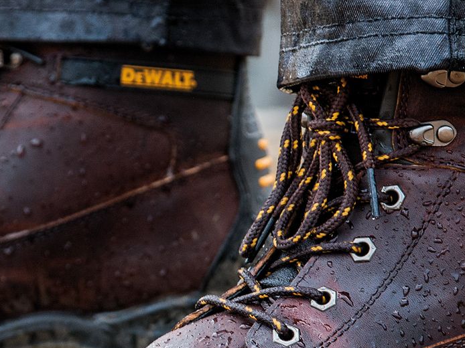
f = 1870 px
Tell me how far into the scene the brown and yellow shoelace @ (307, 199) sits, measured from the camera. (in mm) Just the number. 742
